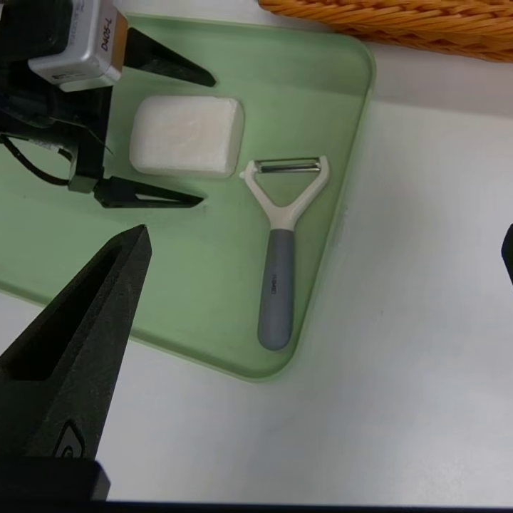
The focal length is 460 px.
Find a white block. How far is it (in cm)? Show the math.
Location: (187, 127)
Endpoints: (131, 133), (241, 138)
Size in the image = √((241 − 131)² + (138 − 133)²) = 110 px
True size ≈ 8.9 cm
Depth = focal length × true size ÷ size in the image = 460 × 8.9 ÷ 110 = 37.2 cm
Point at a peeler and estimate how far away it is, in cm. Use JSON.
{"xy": [276, 303], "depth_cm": 32.2}
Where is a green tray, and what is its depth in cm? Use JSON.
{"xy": [16, 230], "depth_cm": 41.8}
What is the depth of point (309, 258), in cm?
34.0
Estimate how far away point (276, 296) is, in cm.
32.3
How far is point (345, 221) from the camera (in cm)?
33.9
